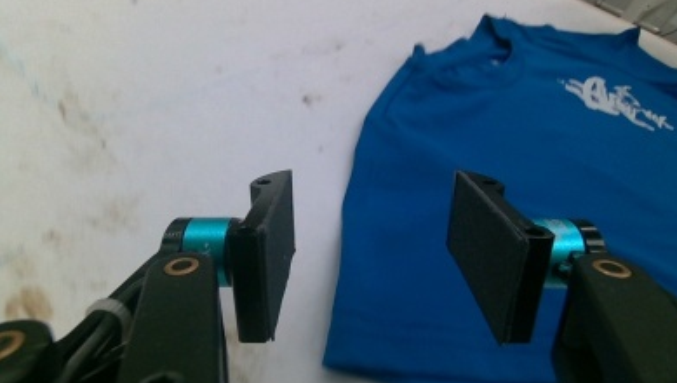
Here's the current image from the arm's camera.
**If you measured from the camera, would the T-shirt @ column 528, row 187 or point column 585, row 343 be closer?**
point column 585, row 343

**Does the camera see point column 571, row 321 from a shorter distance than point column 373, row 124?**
yes

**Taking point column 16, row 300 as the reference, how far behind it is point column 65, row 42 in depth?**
9.8 centimetres

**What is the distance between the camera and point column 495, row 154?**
23.2 centimetres

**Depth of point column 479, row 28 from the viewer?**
35.4 centimetres

